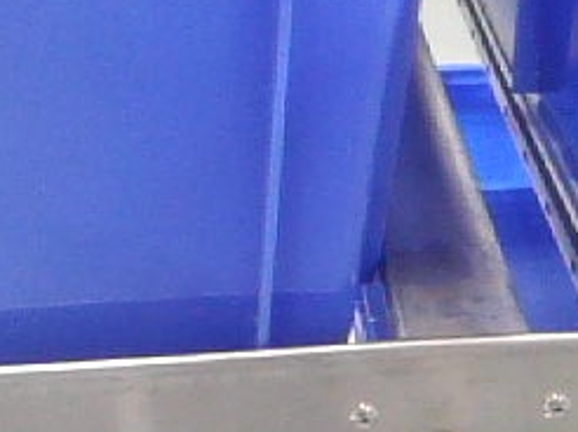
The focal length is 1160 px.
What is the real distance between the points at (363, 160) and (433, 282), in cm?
6.2
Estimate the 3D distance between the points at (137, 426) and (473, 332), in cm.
10.2
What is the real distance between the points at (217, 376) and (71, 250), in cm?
5.5
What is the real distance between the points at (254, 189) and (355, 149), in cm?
3.0
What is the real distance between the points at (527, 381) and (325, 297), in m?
0.065
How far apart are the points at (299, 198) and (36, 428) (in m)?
0.103
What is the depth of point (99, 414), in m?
0.334
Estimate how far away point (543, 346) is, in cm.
33.4
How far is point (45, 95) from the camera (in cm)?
29.2
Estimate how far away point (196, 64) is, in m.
0.292
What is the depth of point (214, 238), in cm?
32.2
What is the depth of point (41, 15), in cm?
28.0
